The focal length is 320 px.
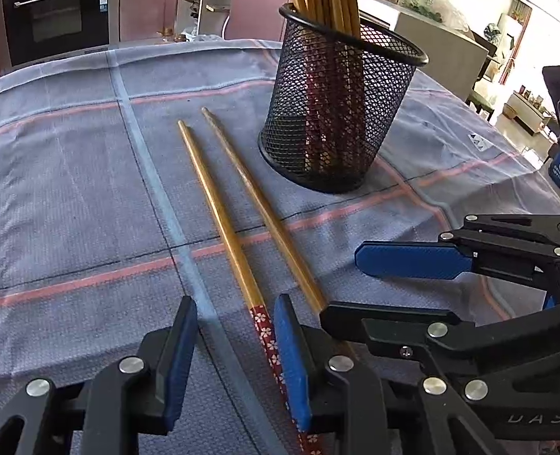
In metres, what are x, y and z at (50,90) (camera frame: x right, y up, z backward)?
(-0.189, 0.118, -0.197)

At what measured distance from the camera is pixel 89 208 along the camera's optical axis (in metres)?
0.14

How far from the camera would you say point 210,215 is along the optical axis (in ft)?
0.53

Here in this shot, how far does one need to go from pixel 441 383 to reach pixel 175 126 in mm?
210

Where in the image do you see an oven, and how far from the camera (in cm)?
(56, 10), 131.0 cm

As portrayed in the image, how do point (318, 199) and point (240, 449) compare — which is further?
point (318, 199)

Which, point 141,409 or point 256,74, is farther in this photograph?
point 256,74

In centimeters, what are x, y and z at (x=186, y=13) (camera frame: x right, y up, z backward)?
(-52.5, 131.2, -155.5)

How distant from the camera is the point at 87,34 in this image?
62.68 inches

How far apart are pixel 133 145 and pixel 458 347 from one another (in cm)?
20.0

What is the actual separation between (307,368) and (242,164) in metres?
0.14

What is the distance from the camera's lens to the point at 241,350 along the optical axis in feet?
0.40

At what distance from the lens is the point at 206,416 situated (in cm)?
10.0

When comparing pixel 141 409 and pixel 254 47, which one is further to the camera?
pixel 254 47

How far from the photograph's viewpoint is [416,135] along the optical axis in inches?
11.03

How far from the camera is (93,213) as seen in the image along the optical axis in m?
0.14

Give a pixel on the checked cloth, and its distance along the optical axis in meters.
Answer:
[25, 200], 0.133 meters

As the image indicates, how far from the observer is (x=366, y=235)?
17.8cm

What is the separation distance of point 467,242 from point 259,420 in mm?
123
